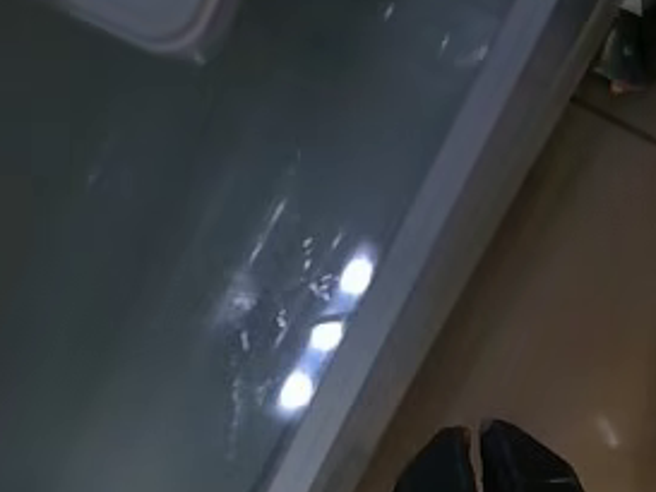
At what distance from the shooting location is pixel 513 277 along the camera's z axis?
63.6cm

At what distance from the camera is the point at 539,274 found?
2.082ft

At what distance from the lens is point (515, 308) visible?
2.080 feet

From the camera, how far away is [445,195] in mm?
299

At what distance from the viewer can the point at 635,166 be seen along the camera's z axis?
634 millimetres

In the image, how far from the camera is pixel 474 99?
304mm

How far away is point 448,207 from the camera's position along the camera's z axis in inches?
11.74
